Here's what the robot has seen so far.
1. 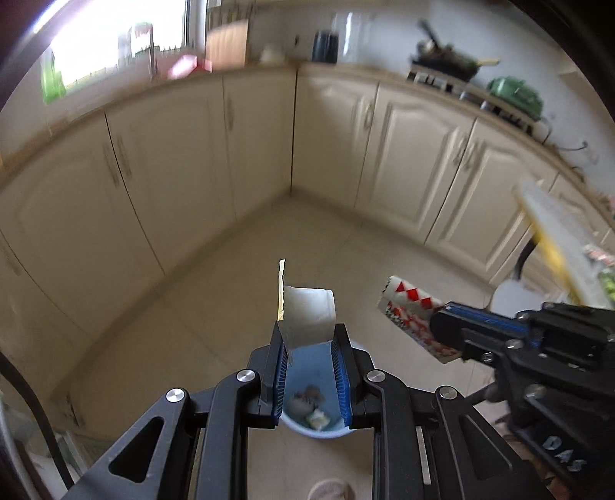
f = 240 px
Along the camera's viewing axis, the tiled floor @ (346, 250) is 1.127 m out.
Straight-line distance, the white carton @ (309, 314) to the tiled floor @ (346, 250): 1.040 m.
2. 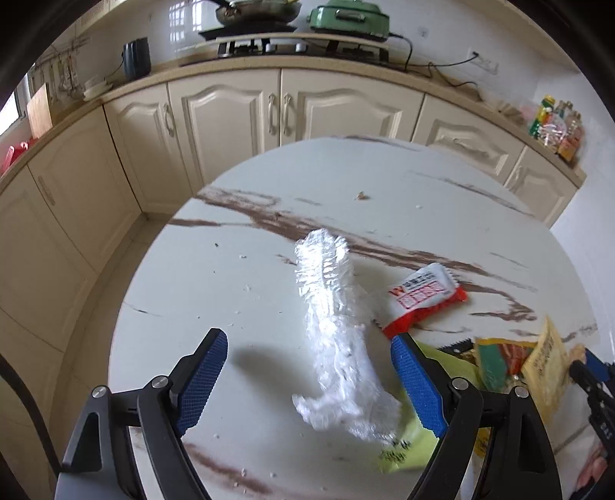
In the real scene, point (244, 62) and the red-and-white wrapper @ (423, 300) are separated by 0.704 m, point to point.
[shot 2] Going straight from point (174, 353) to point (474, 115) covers 0.806 m.
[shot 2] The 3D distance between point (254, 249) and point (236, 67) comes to 0.639 m.
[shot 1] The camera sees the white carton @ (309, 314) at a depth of 0.110 m.
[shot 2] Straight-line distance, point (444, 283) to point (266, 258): 0.128 m.
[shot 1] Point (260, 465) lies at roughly 0.529 m from the camera.
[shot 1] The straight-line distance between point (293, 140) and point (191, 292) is 0.929 m.
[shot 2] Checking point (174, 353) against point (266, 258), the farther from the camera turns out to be point (266, 258).
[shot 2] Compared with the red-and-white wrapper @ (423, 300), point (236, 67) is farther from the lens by 0.335 m.
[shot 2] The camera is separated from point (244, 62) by 0.473 m.
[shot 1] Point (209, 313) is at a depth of 0.863 m.
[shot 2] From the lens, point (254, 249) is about 0.170 m away.
